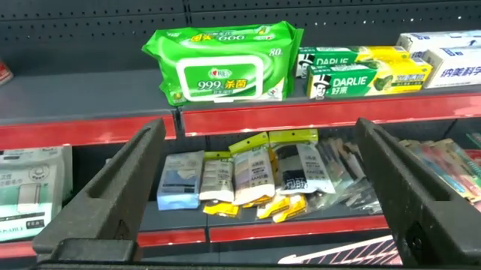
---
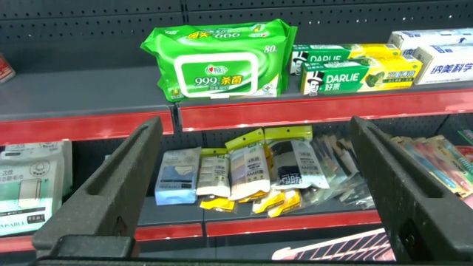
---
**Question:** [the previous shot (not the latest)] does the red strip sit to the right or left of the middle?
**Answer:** right

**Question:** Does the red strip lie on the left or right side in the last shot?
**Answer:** left

